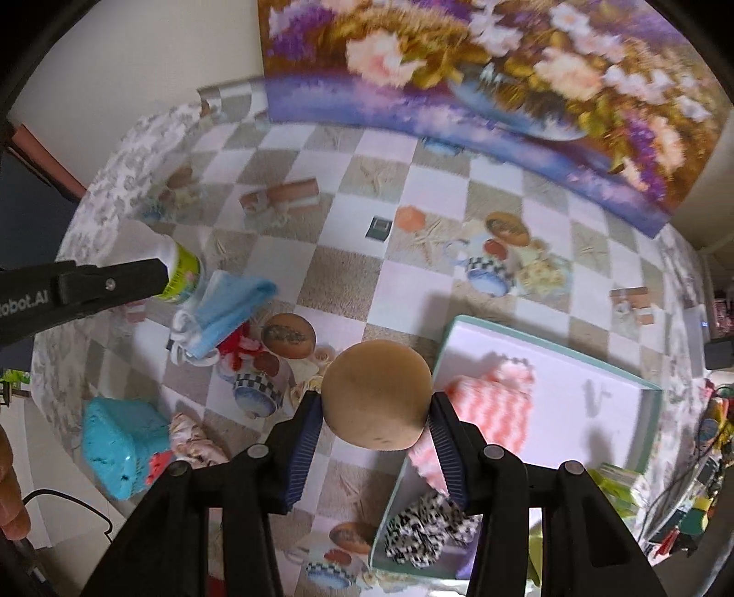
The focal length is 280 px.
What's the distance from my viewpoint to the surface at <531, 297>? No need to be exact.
roughly 0.25 metres
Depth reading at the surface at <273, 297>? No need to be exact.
roughly 0.25 metres
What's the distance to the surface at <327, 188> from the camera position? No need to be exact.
roughly 0.28 metres
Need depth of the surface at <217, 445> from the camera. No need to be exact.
roughly 0.23 metres
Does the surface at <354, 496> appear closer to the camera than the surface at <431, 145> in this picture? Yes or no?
yes
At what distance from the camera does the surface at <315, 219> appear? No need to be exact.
roughly 0.27 metres
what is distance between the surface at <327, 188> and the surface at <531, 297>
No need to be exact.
roughly 0.24 metres
